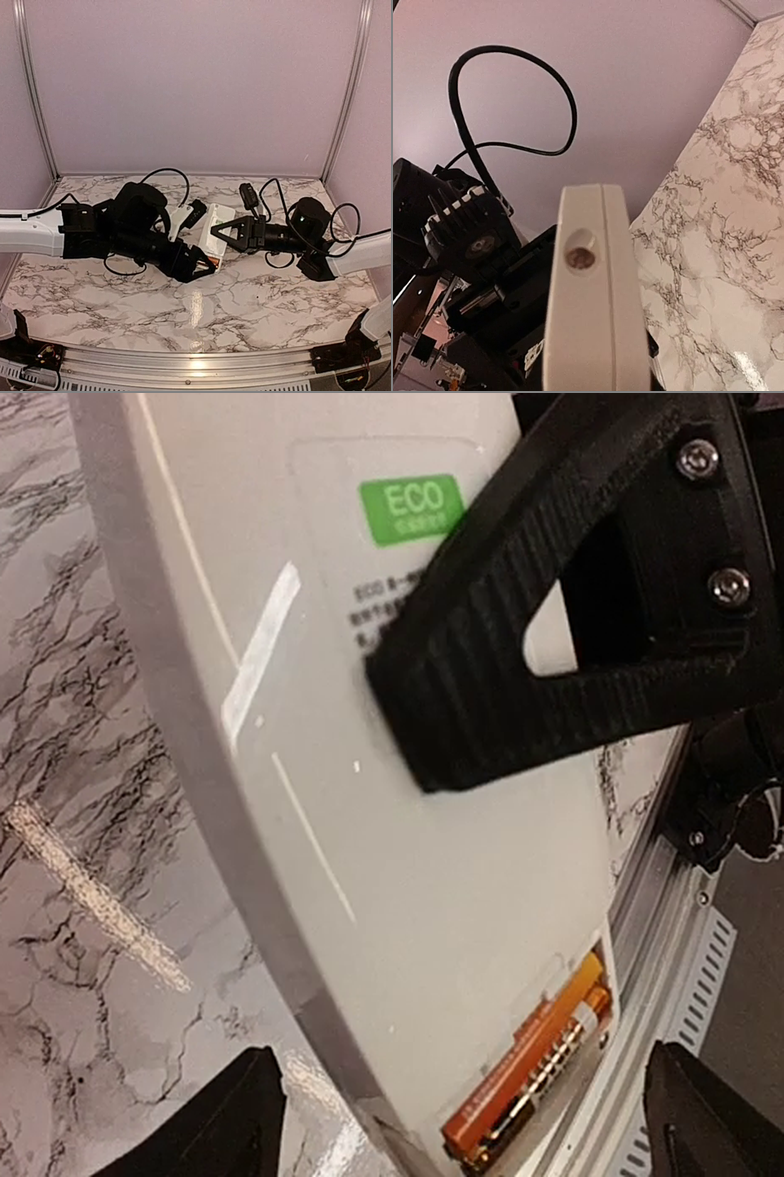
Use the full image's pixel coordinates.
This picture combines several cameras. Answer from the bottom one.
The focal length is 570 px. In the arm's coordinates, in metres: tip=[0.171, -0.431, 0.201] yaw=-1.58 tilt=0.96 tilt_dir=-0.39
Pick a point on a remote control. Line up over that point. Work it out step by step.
Remote control: at (413, 924)
Where the gripper would land: (463, 1079)
Gap right in the picture: about -0.026 m
Gap up in the picture: about 0.020 m
Picture right, in the arm's axes = (cos(yaw), sin(yaw)) = (cos(-1.58), sin(-1.58)) = (-0.009, -1.000)
Picture up, in the arm's axes = (-sin(yaw), cos(yaw)) = (1.000, -0.009)
Move = gap right * picture right + gap up * picture up = -0.026 * (-0.009, -1.000) + 0.020 * (1.000, -0.009) = (0.020, 0.026) m
Target = tip + move = (0.171, -0.431) + (0.020, 0.026) = (0.191, -0.405) m
Distance to move = sqrt(0.020^2 + 0.026^2) = 0.033 m
Lined up to begin with (within 0.02 m)? 0.033 >= 0.02, so no
